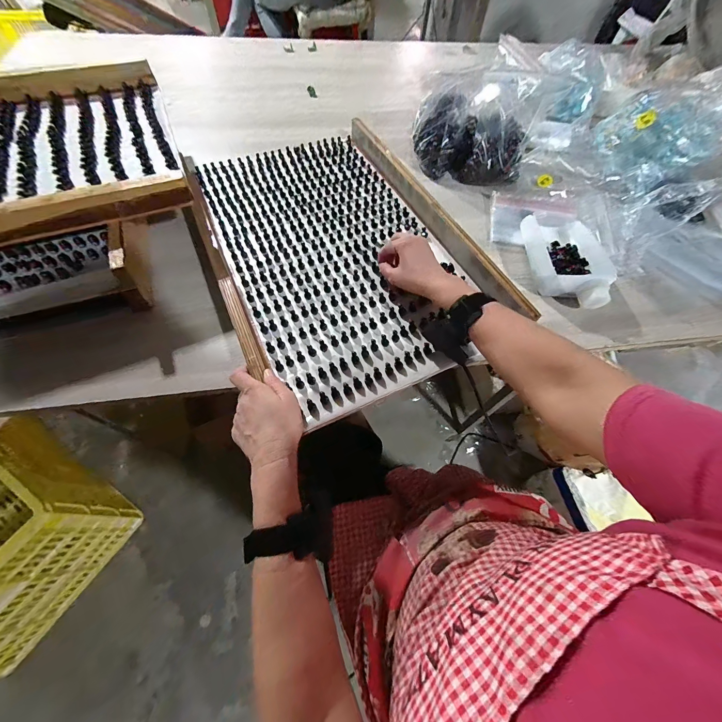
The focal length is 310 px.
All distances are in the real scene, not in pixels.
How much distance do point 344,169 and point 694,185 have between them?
62.5cm

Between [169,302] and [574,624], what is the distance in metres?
0.57

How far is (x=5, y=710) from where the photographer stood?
0.73m

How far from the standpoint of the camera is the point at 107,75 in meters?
0.56

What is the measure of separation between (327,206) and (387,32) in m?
2.23

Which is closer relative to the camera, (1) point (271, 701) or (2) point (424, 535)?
(1) point (271, 701)

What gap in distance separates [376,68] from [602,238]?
76.5 centimetres

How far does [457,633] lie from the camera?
0.23 metres

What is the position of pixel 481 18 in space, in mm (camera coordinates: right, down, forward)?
(534, -1524, 1399)

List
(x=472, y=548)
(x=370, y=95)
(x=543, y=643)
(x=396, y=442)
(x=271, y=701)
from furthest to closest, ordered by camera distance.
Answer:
(x=396, y=442), (x=370, y=95), (x=472, y=548), (x=271, y=701), (x=543, y=643)

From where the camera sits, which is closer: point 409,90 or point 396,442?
point 409,90

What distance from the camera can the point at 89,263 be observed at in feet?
1.46

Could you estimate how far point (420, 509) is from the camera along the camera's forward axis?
19.91 inches

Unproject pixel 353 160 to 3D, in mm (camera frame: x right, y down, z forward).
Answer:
(-16, -421, 660)

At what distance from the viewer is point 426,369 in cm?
44.6

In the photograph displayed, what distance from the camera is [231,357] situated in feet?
1.49

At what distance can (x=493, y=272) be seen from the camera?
19.20 inches

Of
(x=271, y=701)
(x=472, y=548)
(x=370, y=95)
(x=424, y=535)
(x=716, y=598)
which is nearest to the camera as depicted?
(x=716, y=598)

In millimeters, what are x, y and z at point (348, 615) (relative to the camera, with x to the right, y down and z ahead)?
(-16, 345, 426)

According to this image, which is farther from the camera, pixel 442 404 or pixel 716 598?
pixel 442 404

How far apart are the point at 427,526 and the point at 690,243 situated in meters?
0.72

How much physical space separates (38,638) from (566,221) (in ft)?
5.14

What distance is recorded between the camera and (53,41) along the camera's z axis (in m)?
0.88
